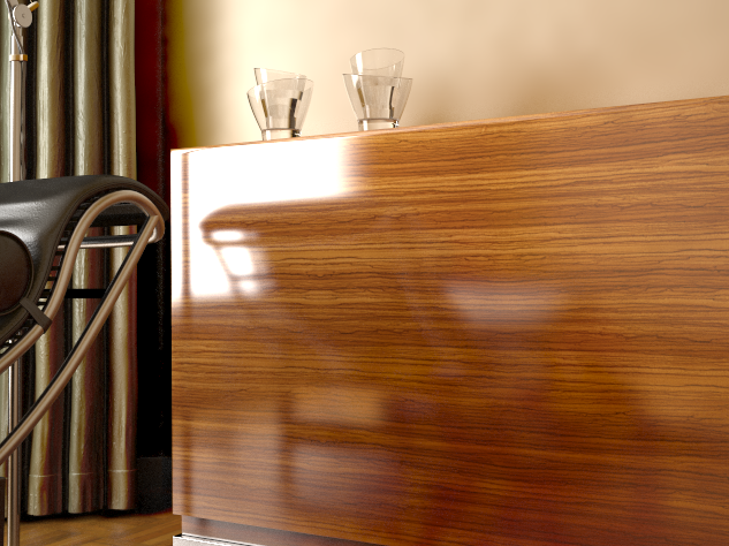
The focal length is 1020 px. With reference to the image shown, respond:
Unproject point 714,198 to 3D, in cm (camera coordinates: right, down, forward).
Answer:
(58, -12, 166)

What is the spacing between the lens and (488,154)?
1.88m

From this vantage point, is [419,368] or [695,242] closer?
[695,242]

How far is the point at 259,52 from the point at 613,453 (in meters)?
1.51

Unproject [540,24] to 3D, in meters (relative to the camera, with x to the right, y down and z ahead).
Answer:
(0.41, -0.57, 2.28)

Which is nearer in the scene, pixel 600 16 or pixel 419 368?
pixel 419 368

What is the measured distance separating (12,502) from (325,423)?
69 centimetres

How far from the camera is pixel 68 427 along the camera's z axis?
8.89 feet

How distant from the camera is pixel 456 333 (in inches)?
76.0

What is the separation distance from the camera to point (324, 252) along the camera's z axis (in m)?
2.09

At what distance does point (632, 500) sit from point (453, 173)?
66 centimetres

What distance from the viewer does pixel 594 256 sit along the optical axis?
1775 millimetres

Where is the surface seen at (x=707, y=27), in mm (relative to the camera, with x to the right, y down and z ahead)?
(724, -517, 2078)

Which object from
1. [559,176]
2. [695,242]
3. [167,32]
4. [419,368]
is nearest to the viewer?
[695,242]

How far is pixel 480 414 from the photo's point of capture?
191cm

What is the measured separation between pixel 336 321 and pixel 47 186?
0.64 metres

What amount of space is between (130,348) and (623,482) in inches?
55.0

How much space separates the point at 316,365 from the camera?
2112 millimetres

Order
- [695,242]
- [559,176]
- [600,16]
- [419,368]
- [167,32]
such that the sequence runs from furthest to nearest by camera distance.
[167,32], [600,16], [419,368], [559,176], [695,242]

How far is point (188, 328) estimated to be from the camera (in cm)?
230

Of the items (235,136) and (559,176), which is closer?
(559,176)

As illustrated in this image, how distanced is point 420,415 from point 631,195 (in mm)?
589

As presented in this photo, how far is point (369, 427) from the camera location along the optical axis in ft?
6.71
